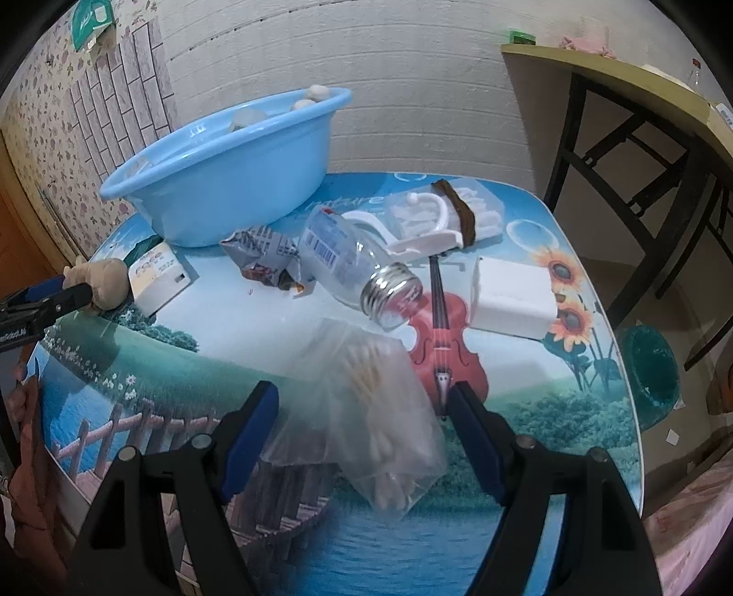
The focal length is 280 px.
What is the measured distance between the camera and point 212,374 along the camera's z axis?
0.453 ft

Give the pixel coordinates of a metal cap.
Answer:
(386, 292)

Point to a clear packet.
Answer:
[425, 220]

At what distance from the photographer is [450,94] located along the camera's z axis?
0.516 meters

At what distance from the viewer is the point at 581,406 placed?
0.354 ft

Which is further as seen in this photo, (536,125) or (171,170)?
(536,125)

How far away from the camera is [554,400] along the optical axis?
4.48 inches

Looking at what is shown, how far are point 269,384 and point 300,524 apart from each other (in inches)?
2.45

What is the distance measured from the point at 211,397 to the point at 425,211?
16.7 centimetres

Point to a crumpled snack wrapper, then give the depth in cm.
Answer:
[263,256], 15.1 cm

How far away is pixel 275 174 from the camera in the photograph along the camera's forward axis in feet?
0.580

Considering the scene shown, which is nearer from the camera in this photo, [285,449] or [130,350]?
[285,449]

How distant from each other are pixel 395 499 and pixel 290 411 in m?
0.062

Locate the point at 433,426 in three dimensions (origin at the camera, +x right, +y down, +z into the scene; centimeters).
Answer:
(2.9, 4.9, 10.9)

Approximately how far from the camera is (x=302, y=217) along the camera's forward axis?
0.229 metres

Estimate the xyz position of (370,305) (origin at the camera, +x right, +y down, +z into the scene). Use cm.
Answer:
(0.3, -0.2, 13.6)

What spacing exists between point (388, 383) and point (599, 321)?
0.150m

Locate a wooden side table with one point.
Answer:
(631, 106)

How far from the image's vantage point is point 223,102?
0.552 m

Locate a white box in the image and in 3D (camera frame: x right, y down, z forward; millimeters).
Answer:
(511,297), at (73, -6, 126)

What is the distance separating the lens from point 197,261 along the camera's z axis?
0.207 m

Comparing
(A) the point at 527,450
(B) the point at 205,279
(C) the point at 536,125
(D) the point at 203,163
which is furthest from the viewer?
(C) the point at 536,125
